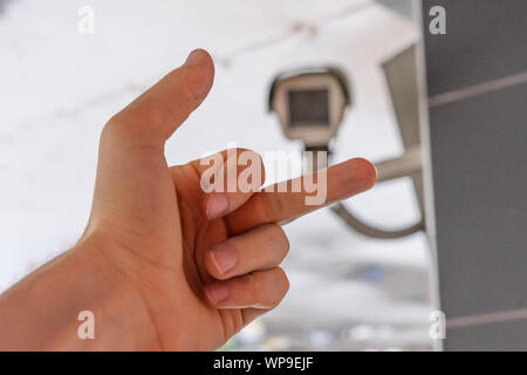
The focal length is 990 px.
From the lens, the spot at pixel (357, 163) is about 1.01 metres away.
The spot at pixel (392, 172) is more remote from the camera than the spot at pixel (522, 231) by 0.38 metres.
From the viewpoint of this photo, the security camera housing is 1.65 metres away.
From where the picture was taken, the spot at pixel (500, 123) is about 1.47 metres away.
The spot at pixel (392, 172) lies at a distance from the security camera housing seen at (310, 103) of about 0.25 metres.
